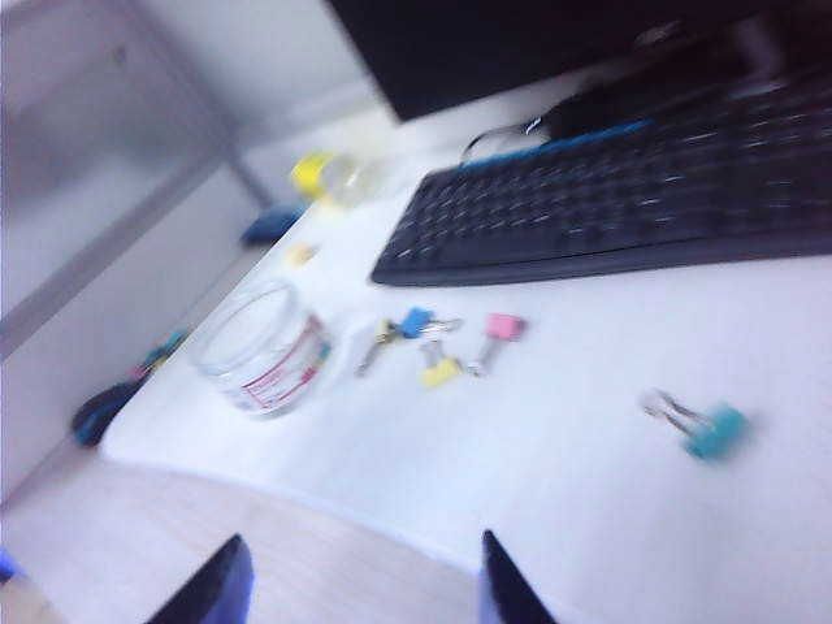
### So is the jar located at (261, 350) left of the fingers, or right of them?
left

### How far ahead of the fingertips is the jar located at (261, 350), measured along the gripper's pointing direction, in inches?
11.6 in

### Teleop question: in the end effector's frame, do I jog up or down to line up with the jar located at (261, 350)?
down

